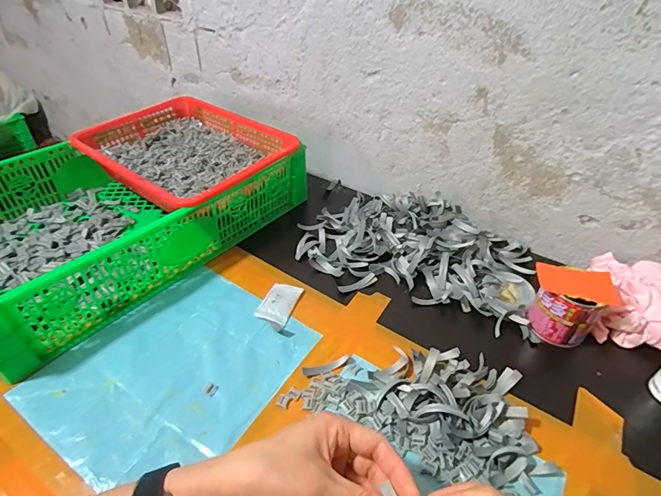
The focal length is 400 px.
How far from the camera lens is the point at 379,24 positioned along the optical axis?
557 millimetres

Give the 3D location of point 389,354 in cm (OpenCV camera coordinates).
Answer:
(6.7, 12.0, 44.5)

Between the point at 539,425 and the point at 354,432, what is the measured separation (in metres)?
0.214

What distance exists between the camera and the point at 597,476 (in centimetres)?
35.2

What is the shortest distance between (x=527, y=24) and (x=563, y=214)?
0.821 ft

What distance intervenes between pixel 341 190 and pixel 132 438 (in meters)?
0.502

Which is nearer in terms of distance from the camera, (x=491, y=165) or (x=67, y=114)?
(x=491, y=165)

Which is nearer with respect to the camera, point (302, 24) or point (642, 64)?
point (642, 64)

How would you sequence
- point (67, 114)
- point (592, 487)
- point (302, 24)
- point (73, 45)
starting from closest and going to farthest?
point (592, 487) < point (302, 24) < point (73, 45) < point (67, 114)

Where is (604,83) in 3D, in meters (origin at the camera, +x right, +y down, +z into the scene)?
(0.311, -0.186, 0.451)

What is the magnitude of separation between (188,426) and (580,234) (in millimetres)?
550

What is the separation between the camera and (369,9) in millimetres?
557

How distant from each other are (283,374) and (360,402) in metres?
0.087

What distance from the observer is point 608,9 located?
0.420m

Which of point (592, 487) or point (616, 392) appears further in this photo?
point (616, 392)

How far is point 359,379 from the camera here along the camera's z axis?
419 millimetres

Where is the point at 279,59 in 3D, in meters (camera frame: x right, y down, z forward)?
(-0.088, -0.323, 0.679)

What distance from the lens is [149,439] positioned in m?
0.359

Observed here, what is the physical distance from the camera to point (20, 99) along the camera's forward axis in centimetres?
120.0

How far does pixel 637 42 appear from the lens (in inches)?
16.50

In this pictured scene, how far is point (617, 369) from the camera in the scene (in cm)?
46.5

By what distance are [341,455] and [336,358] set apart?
0.484 feet

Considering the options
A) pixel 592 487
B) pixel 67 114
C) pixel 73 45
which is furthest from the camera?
pixel 67 114
